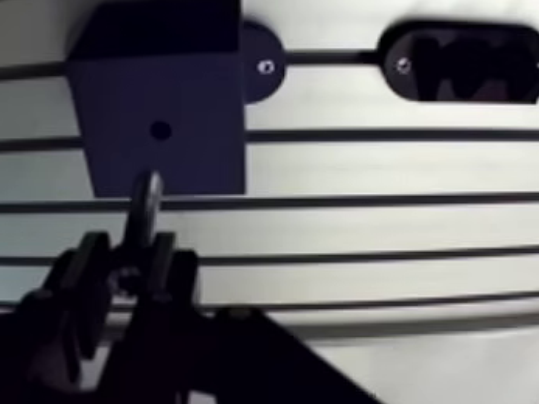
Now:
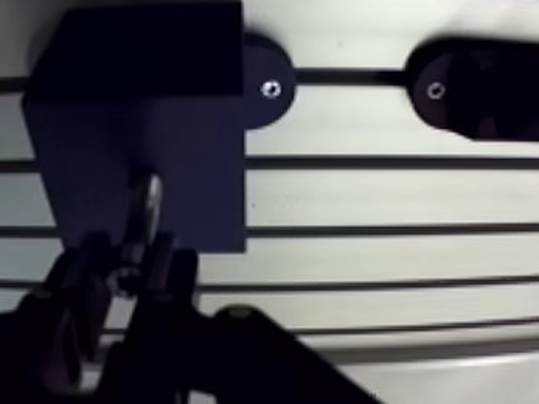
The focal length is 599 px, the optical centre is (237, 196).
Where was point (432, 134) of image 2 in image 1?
[406, 106]
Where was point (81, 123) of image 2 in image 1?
[112, 79]
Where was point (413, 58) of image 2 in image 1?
[383, 39]
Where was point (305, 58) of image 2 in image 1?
[293, 41]
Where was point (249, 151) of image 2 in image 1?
[248, 125]
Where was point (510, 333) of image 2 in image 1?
[498, 309]
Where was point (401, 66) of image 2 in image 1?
[374, 46]
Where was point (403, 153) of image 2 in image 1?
[381, 125]
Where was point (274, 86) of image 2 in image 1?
[268, 64]
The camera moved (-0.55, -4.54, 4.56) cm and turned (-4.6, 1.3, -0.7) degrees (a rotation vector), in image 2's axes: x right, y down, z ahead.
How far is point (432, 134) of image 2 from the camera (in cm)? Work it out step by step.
Match in image 1: (406, 106)
Lens distortion: too large to triangulate
Depth ≈ 28.1 cm
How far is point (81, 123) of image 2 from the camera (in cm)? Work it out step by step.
Match in image 1: (112, 79)
Lens distortion: small
With the camera's turn undone = (112, 79) rotated by (4.6, -1.3, 0.7) degrees = (97, 26)
Parallax in y = 26 − 123 = -97 px
Pixels from centre = 26 − 196 = -170 px
Depth = (focal length × move down − pixels from centre × move ahead) / parallax = (599 × (-4.54) − (-170) × 4.56) / (-97) = (-2719.46 − (-775.2)) / (-97) = -1944.26 / (-97) = 20.0 cm
